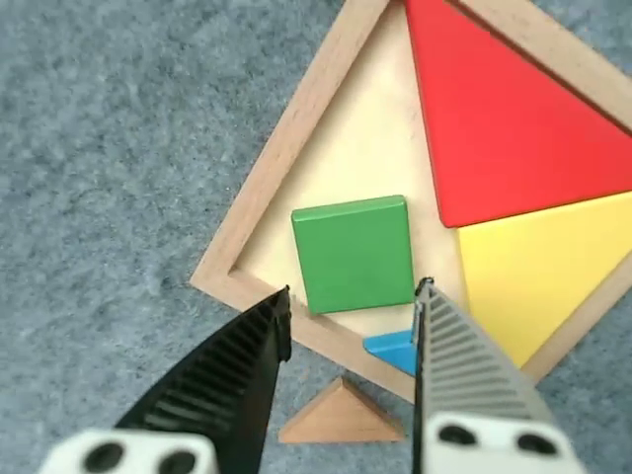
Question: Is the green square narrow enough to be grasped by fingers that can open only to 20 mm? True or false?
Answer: false

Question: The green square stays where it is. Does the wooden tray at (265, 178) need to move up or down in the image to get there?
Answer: down

